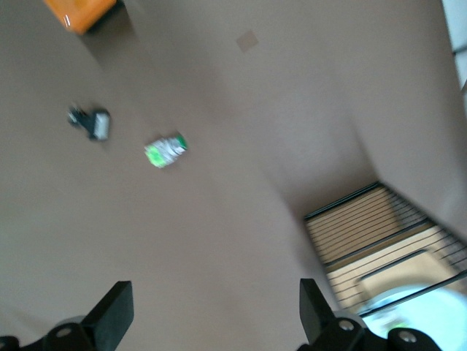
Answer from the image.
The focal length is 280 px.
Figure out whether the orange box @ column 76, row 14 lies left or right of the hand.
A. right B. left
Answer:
B. left
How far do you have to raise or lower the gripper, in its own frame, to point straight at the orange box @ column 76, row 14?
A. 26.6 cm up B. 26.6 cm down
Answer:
A. 26.6 cm up
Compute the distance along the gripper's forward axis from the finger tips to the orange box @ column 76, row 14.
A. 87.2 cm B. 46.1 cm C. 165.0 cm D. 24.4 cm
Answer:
D. 24.4 cm
